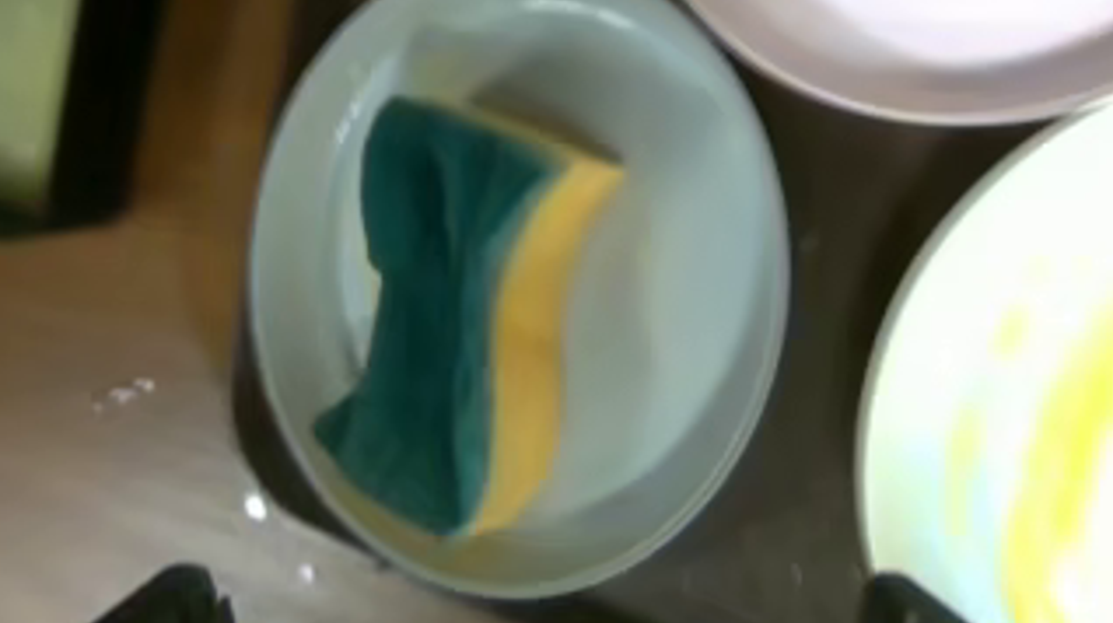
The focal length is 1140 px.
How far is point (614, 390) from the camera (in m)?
0.336
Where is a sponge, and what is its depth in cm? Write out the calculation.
Location: (481, 194)
Edges: (410, 524), (501, 121)
Apparent span = sqrt((501 - 410)^2 + (524 - 121)^2) = 413 px
True span: about 11.9 cm
Distance from the camera = focal length * true span / apparent span = 1140 * 11.9 / 413 = 32.8 cm
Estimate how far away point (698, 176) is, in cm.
32.4
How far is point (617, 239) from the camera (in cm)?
33.8
